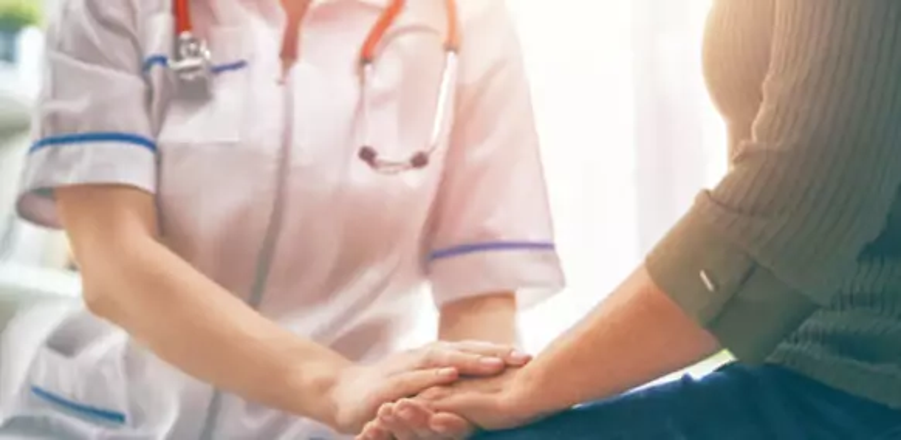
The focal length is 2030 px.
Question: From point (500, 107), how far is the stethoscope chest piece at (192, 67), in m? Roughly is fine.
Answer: 0.3 m

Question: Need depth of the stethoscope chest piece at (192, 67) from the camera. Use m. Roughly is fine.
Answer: 2.0 m

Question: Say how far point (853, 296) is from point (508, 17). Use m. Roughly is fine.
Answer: 0.6 m

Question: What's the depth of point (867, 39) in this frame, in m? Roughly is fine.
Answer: 1.6 m

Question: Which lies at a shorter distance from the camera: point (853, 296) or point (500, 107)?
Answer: Point (853, 296)

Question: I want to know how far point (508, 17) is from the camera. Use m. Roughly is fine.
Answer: 2.1 m

